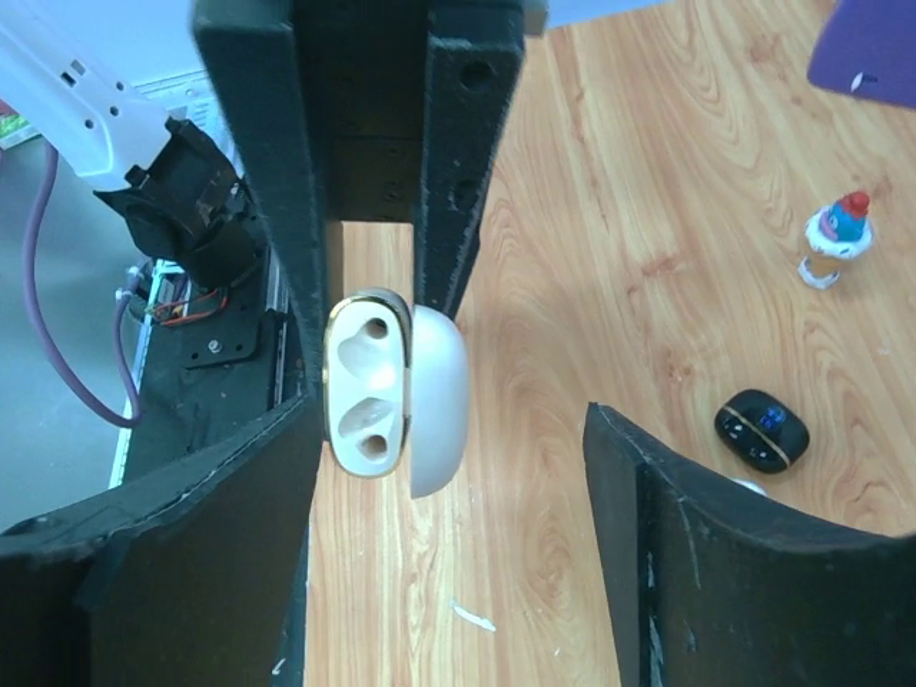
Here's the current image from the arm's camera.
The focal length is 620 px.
Input: What's the camera depth reading for the charging case at pixel (394, 372) (m)?
Output: 0.166 metres
Input: How far should the jaws open to grab the small figurine at pixel (836, 228) (m)?
Output: 0.037 metres
Input: So how far away from us is the small figurine at pixel (836, 228) in this picture (m)?
Output: 0.399 metres
Input: How far apart are the small figurine at pixel (836, 228) and the charging case at pixel (394, 372) in real space, point to point (m)?
Output: 0.358 metres
